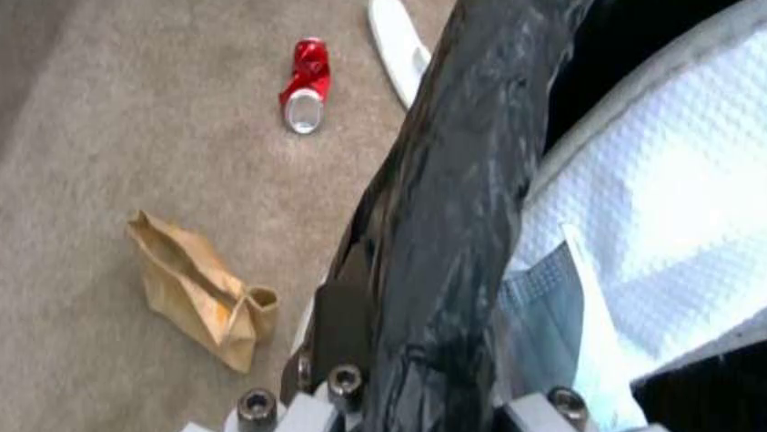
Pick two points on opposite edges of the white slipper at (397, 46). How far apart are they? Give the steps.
Real size ≈ 7.3 cm
Edges: (380, 55), (418, 36)
Size in pixels = √((418 − 380)² + (55 − 36)²) = 42 px
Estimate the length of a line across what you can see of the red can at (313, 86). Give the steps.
Real size ≈ 5.9 cm
Edges: (290, 81), (328, 90)
Size in pixels = √((328 − 290)² + (90 − 81)²) = 39 px
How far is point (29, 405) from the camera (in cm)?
43.9
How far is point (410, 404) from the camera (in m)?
0.076
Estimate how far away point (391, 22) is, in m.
0.736
